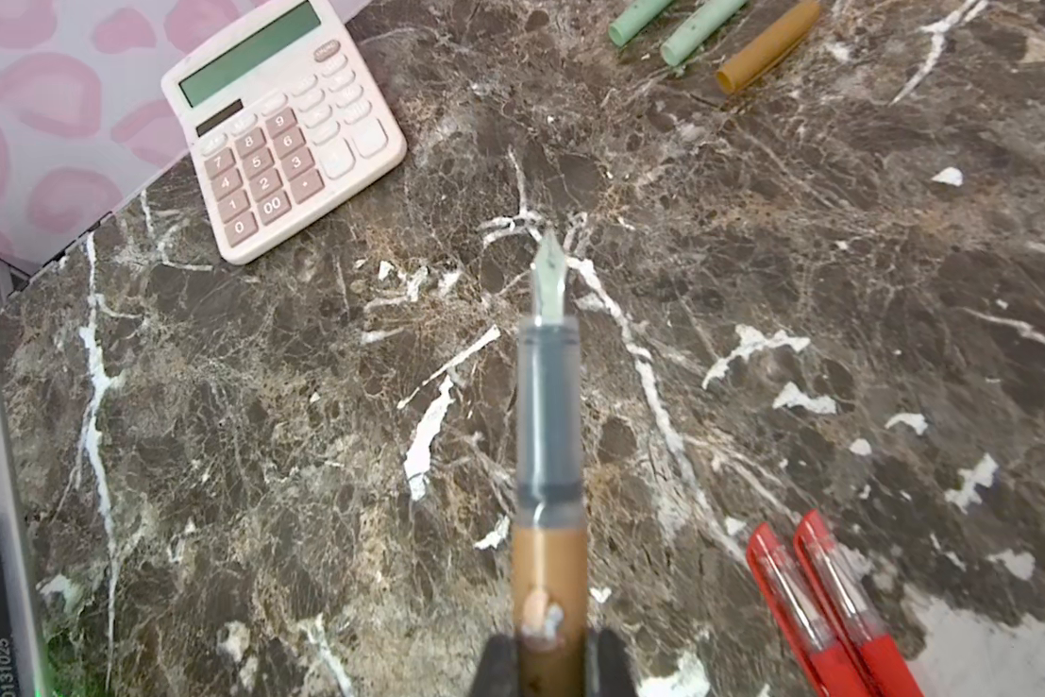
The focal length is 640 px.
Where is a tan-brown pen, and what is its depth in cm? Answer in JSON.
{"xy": [552, 516], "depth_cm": 9.1}
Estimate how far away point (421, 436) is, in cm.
27.8
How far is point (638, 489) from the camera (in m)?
0.240
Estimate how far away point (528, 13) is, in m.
0.397
